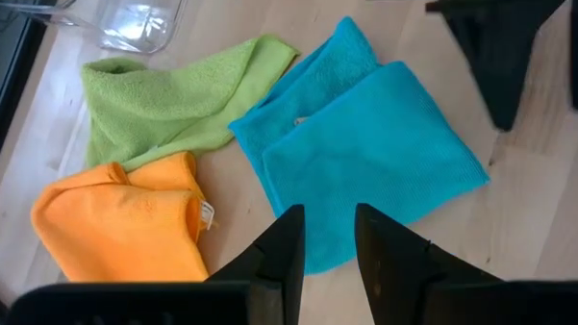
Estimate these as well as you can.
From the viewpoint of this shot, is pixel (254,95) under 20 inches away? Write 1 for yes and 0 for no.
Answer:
1
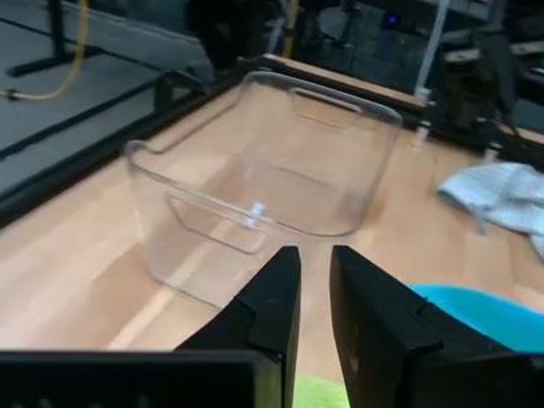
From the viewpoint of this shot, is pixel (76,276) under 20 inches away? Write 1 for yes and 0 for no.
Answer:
1
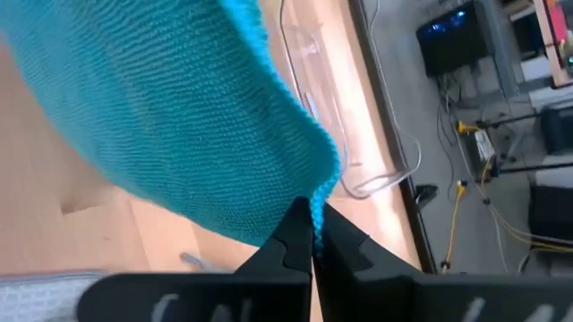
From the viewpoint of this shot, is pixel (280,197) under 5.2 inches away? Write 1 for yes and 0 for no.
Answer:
1
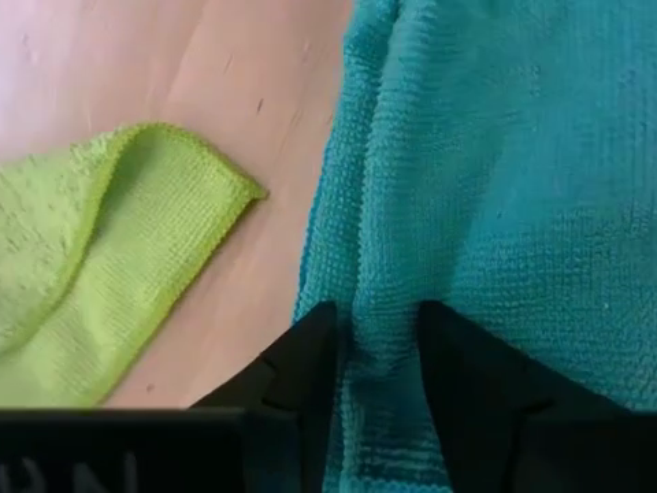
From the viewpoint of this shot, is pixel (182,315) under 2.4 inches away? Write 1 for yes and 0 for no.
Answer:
0
